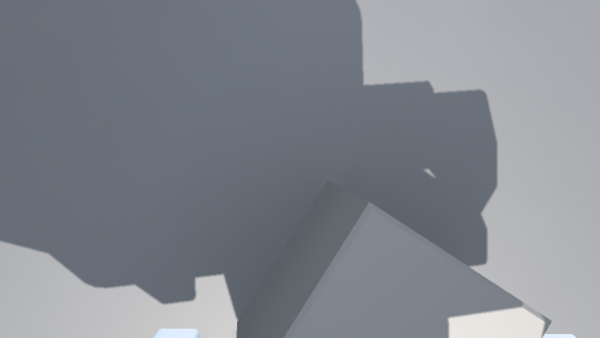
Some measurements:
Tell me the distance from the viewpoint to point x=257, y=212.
about 4.8 in
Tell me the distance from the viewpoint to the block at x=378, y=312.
about 3.3 in
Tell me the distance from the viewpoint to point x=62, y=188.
about 4.6 in
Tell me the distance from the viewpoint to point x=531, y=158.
about 5.2 in
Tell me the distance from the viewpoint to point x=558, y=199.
about 5.2 in
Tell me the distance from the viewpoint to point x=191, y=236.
about 4.8 in
